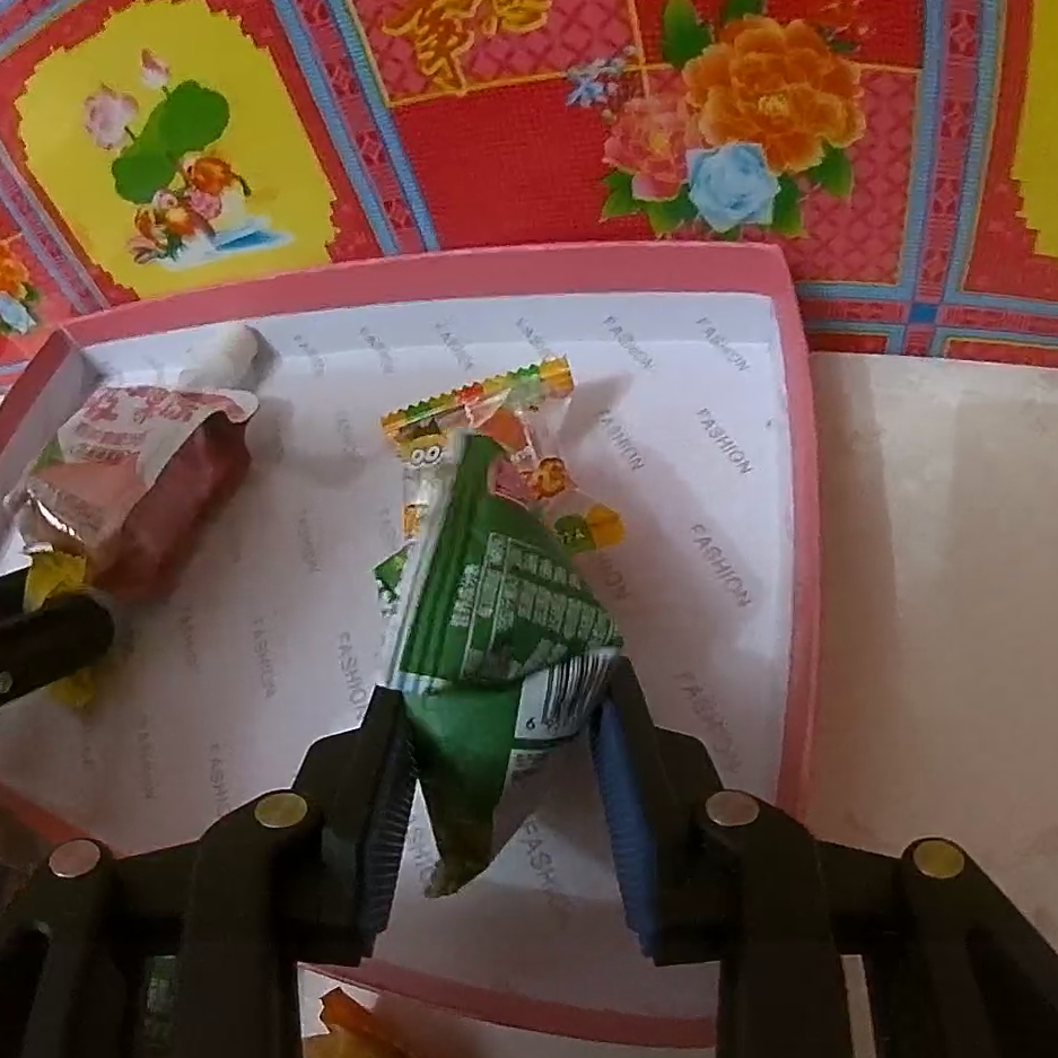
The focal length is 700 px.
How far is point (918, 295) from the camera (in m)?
0.16
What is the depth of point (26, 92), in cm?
15.5
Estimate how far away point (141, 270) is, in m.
0.22
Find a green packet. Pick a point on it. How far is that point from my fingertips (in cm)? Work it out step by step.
Where the fingertips would meet: at (517, 690), depth ≈ 12.9 cm
Green packet: at (500, 646), depth ≈ 10.2 cm
Ahead = object depth - fingertip depth = 10.2 - 12.9 = -2.7 cm
Right of the fingertips ≈ -0.3 cm
Down from the fingertips ≈ -1.5 cm
Straight-line distance = √(ahead² + right² + down²) = √((-2.7)² + (-0.3)² + (-1.5)²) = 3.1 cm
